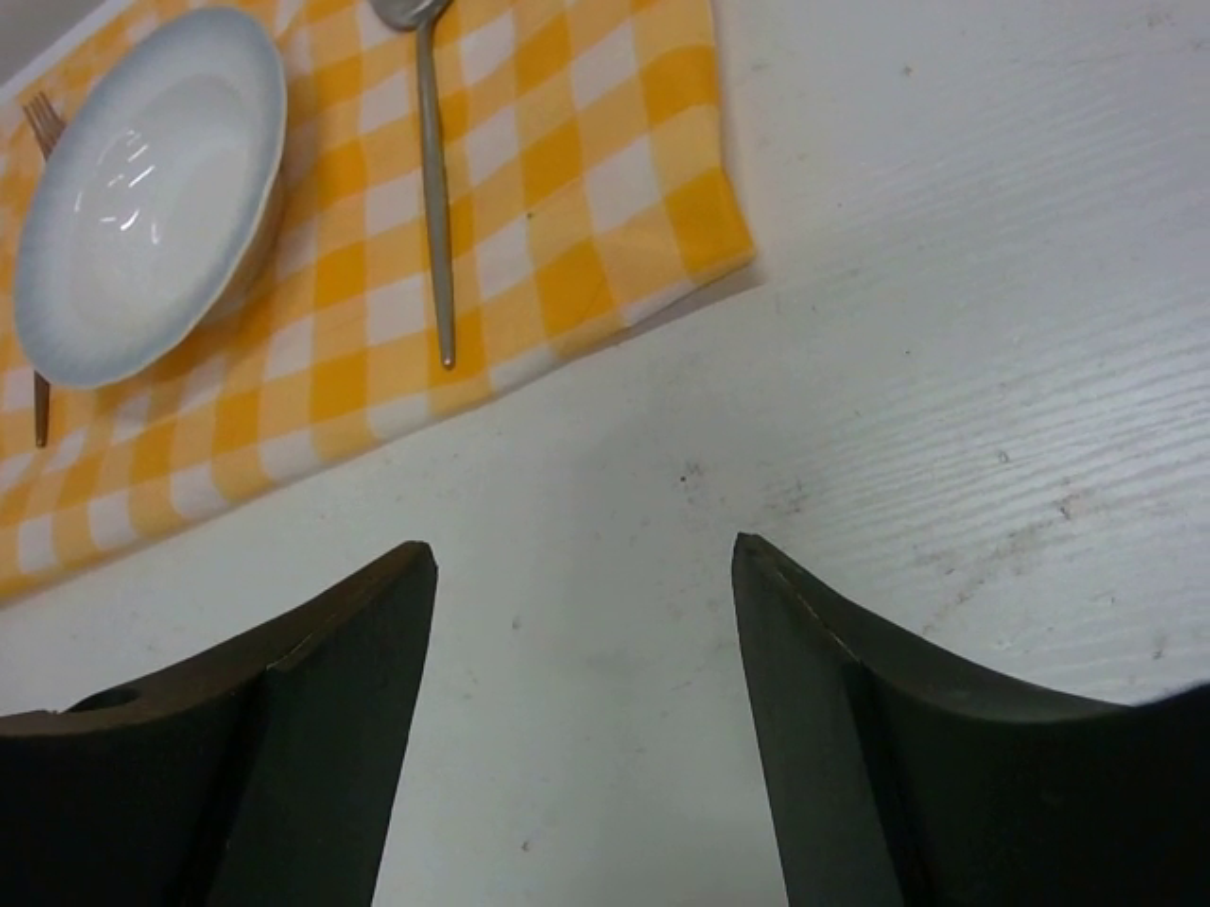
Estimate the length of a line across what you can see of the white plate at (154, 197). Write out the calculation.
Physical size ≈ 17.4 cm
Edges: (41, 373), (266, 37)
Apparent size = √((266 - 41)² + (373 - 37)²) = 404 px
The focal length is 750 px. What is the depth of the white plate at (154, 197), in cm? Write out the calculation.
Depth = focal length · physical size / apparent size = 750 · 17.4 / 404 = 32.3 cm
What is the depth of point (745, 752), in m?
0.19
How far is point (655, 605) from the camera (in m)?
0.21
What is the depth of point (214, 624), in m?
0.29
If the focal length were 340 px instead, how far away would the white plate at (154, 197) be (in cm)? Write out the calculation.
Depth = focal length · physical size / apparent size = 340 · 17.4 / 404 = 14.6 cm
